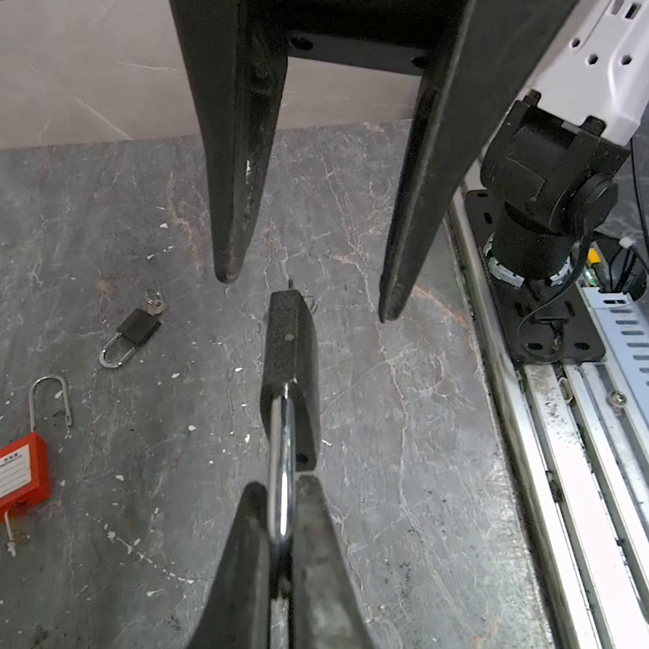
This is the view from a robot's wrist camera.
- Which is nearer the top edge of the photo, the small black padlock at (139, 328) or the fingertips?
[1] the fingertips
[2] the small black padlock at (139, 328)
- 2
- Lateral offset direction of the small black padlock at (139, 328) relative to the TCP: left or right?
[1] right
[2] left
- 2
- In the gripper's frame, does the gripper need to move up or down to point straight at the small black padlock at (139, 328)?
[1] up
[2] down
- 2
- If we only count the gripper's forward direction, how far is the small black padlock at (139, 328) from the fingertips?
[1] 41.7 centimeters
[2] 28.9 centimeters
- 2
